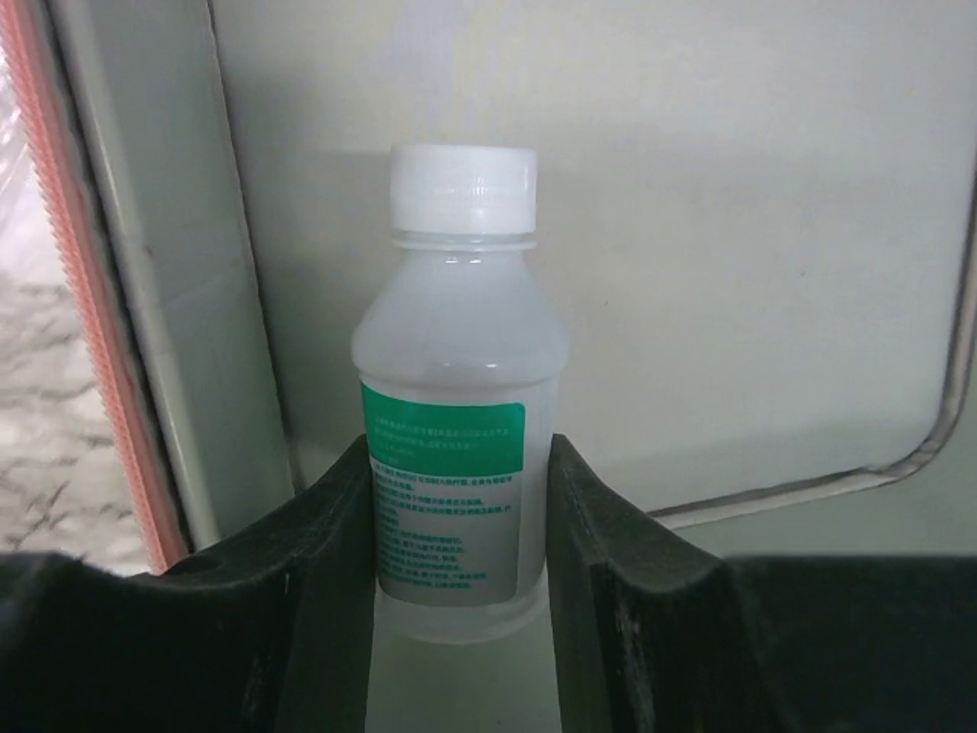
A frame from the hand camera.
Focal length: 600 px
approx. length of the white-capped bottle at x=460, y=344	4.1 in
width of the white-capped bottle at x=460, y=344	1.5 in
